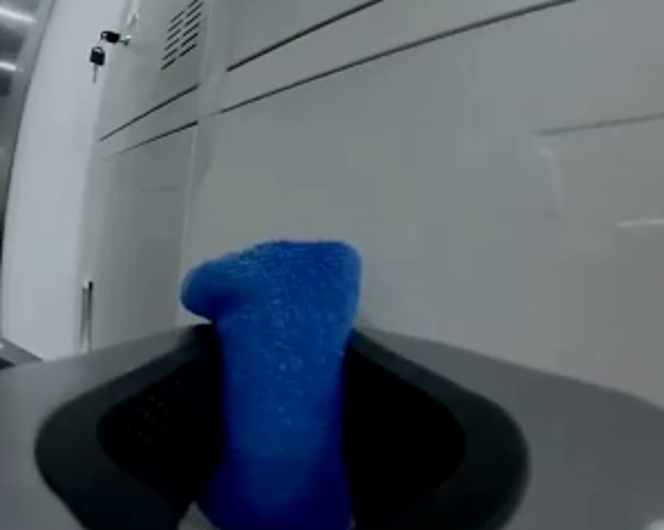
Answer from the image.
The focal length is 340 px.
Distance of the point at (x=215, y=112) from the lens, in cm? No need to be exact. 20 cm.
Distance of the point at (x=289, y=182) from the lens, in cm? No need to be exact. 16 cm.
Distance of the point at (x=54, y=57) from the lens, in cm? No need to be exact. 33 cm.
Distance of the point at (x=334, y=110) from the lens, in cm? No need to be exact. 14 cm.
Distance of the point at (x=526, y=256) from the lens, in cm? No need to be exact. 11 cm.
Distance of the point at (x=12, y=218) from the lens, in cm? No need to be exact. 33 cm.
